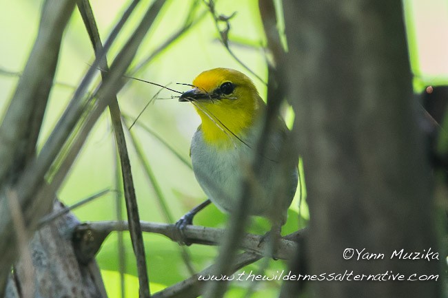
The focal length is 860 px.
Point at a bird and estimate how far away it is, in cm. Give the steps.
Pixel: (233, 144)
Edges: (213, 69), (253, 215)
Apparent size = sqrt((253 - 213)**2 + (215 - 69)**2) = 151 px
True size ~ 6.2 cm
Depth = focal length * true size / apparent size = 860 * 6.2 / 151 = 35.3 cm
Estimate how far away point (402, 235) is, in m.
0.163
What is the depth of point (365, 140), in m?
0.163
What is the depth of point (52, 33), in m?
0.187
